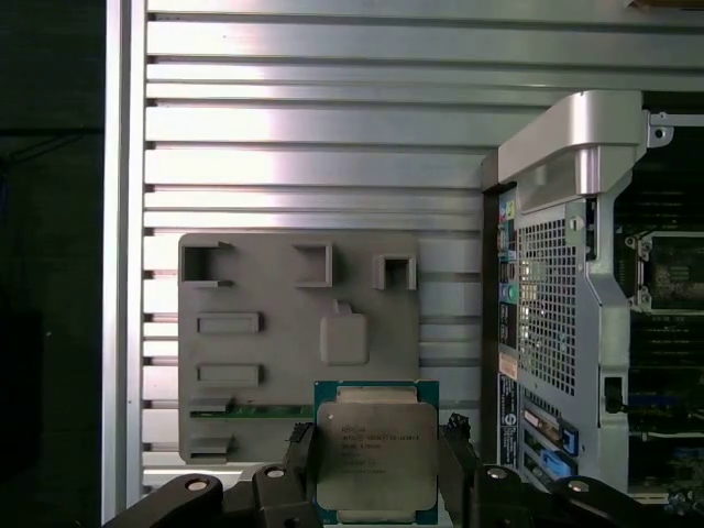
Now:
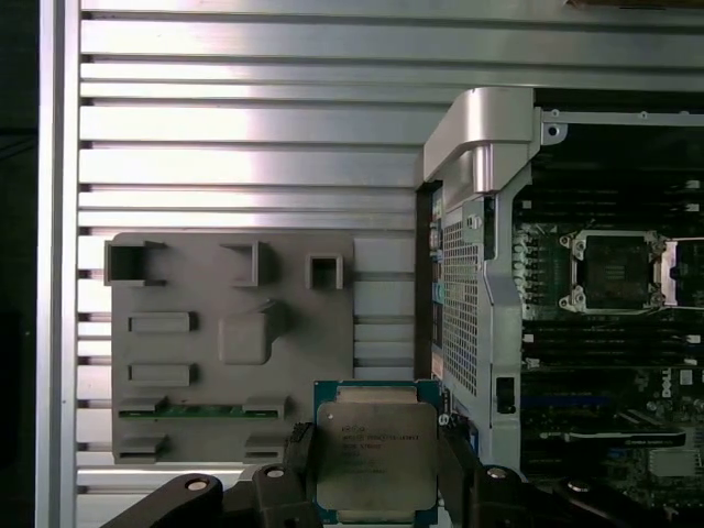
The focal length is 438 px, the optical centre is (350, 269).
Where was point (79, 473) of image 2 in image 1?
[145, 473]
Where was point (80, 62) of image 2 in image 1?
[146, 63]
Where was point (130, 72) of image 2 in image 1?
[195, 72]
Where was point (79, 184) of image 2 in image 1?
[145, 184]
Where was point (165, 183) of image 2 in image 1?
[231, 183]
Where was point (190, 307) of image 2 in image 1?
[256, 308]
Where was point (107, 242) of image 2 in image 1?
[180, 243]
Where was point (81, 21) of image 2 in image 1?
[147, 22]
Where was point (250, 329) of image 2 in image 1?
[352, 330]
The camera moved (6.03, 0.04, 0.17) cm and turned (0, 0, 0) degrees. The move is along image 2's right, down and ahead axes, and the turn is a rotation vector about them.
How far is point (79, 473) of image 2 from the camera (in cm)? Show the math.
Match in image 1: (145, 473)
Lens distortion: small
Corrected for the turn = (145, 473) rotated by (0, 0, 0) degrees = (145, 473)
Parallax in x = 145 - 79 = 66 px
Pixels from centre = 145 - 350 = -205 px
Depth = (focal length · move right - pixels from centre · move ahead) / parallax = (438 · 6.03 - (-205) · 0.17) / 66 = (2641.14 - (-34.85)) / 66 = 2675.99 / 66 = 40.5 cm
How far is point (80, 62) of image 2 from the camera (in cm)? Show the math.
Match in image 1: (146, 63)
Lens distortion: small
Corrected for the turn = (146, 63) rotated by (0, 0, 0) degrees = (146, 63)
Parallax in x = 146 - 80 = 66 px
Pixels from centre = 146 - 350 = -204 px
Depth = (focal length · move right - pixels from centre · move ahead) / parallax = (438 · 6.03 - (-204) · 0.17) / 66 = (2641.14 - (-34.68)) / 66 = 2675.82 / 66 = 40.5 cm
